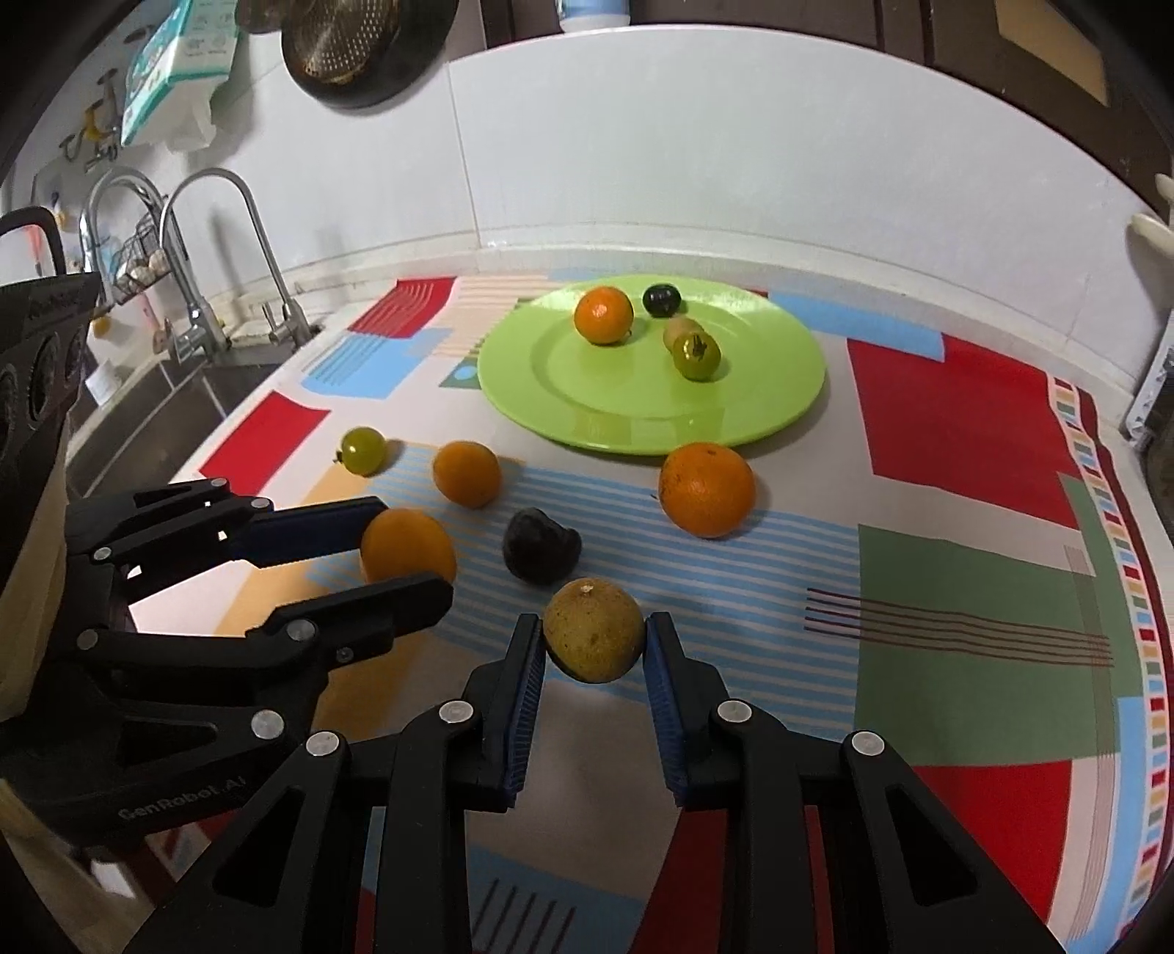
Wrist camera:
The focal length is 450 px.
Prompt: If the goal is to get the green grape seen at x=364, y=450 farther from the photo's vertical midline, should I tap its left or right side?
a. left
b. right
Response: b.

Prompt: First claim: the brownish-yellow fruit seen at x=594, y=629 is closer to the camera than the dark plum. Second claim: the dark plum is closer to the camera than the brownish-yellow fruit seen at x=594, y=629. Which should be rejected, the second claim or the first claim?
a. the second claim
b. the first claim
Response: a.

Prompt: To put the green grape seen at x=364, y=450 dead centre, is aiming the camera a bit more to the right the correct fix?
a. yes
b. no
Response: b.

